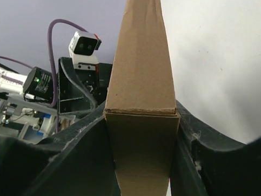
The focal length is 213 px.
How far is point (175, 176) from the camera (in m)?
0.10
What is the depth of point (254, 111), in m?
0.31
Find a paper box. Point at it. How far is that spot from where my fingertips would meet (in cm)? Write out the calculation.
Where the fingertips would meet: at (142, 101), depth ≈ 14.9 cm
Paper box: at (140, 71), depth ≈ 9.8 cm
Forward = object depth − fingertip depth = 9.8 − 14.9 = -5.1 cm
Right of the fingertips ≈ -0.1 cm
Down from the fingertips ≈ -2.0 cm
Total distance = √(forward² + right² + down²) = √((-5.1)² + (-0.1)² + (-2.0)²) = 5.5 cm
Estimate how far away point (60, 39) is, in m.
0.85
